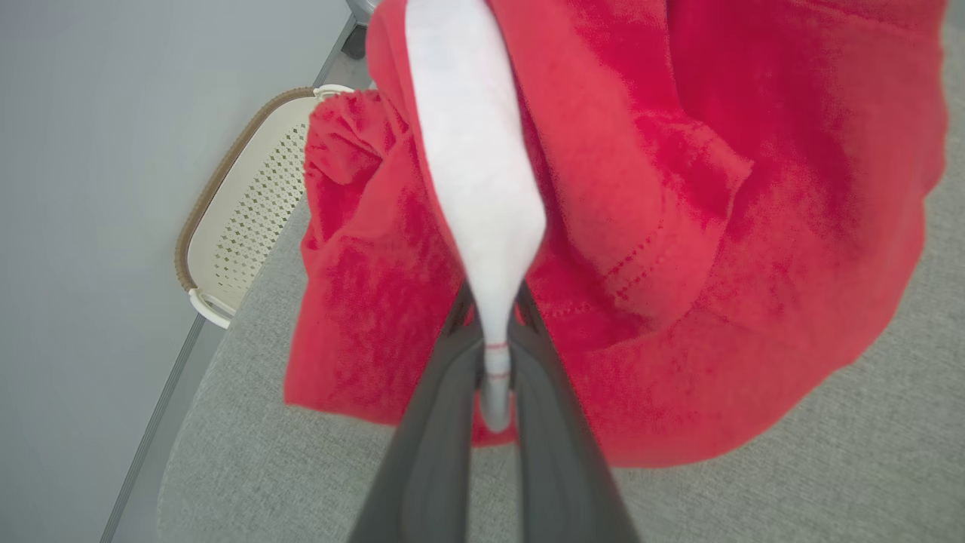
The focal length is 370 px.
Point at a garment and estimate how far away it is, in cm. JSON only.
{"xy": [735, 121], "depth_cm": 9.2}
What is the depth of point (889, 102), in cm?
7.4
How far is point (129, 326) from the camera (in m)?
0.426
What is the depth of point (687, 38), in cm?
9.3
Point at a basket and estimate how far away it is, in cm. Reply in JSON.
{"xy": [249, 197], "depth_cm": 50.7}
